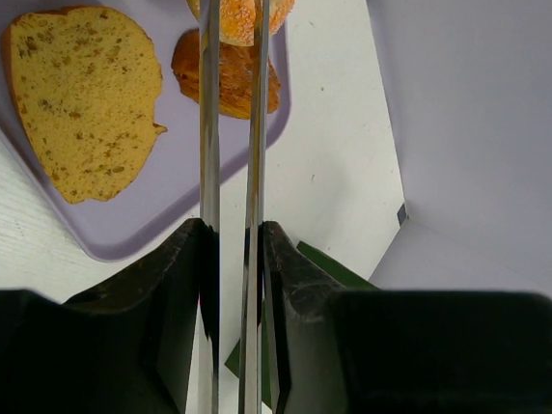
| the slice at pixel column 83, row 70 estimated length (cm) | 11.0 |
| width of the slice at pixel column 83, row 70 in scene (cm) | 7.9 |
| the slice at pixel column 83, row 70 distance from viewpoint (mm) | 191 |
